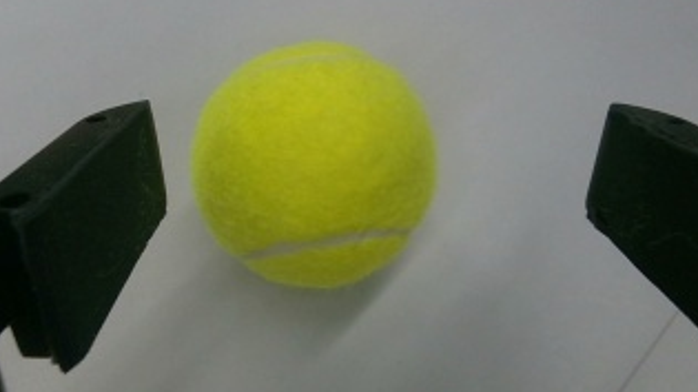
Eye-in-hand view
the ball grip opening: 2.4 inches
